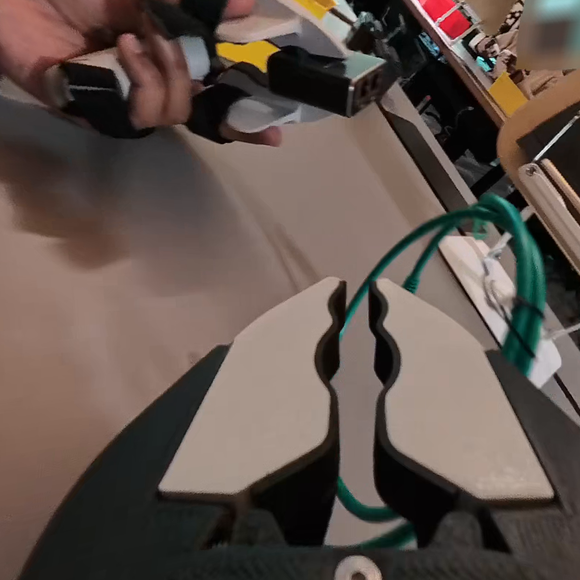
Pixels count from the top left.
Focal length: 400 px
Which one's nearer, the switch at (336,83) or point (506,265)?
the switch at (336,83)
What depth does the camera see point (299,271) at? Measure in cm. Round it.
about 32 cm
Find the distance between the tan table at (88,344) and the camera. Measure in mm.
about 207 mm
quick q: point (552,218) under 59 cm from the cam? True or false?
true
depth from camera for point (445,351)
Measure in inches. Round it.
about 4 in
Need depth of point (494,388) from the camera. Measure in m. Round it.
about 0.08 m
